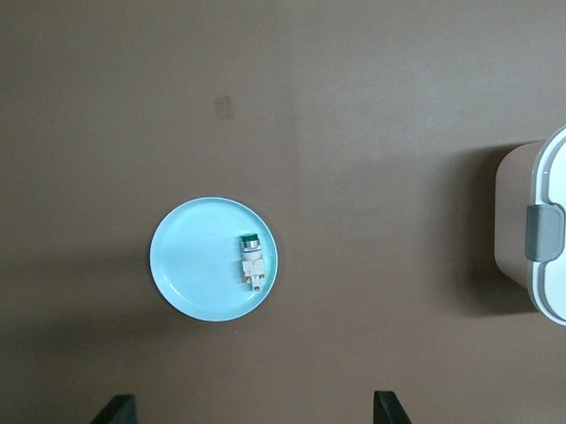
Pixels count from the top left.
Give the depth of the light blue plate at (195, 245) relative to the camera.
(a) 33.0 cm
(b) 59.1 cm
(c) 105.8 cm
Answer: (b) 59.1 cm
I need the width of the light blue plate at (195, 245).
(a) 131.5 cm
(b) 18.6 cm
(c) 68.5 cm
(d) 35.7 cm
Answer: (b) 18.6 cm
